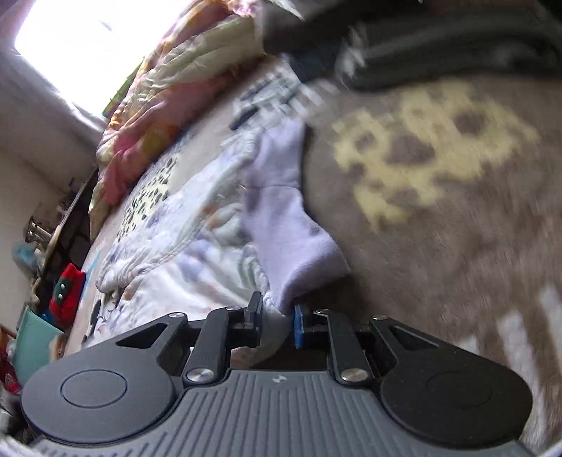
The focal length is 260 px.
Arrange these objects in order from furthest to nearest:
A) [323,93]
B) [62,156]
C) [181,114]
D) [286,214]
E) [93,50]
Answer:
[62,156] → [93,50] → [181,114] → [323,93] → [286,214]

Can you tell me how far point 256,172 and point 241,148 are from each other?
0.166ft

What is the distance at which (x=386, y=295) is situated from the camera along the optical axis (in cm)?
12.0

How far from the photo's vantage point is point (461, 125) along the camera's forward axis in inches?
5.05

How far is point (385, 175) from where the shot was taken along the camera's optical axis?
6.12 inches

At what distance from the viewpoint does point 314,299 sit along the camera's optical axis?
0.128 metres

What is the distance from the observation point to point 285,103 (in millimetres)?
324

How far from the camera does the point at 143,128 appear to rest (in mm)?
737

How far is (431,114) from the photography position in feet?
0.492

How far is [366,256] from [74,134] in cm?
212.3

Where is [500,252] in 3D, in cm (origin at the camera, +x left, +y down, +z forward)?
(-10.2, 0.7, 8.7)

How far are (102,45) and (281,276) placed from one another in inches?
79.79

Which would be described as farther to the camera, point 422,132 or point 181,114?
point 181,114

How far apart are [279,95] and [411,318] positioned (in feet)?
1.189

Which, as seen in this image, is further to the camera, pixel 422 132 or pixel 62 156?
pixel 62 156

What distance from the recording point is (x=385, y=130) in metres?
0.175

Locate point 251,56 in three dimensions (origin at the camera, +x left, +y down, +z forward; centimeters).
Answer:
(6.4, -46.2, 55.6)

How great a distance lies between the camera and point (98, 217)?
3.122 feet

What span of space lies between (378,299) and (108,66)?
203.2cm

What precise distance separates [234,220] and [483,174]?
0.576ft

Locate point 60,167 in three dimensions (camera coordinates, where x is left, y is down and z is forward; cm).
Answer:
(185.7, -60.0, 162.4)

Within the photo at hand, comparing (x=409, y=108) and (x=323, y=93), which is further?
(x=323, y=93)

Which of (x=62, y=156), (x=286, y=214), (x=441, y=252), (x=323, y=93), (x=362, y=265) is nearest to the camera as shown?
(x=441, y=252)
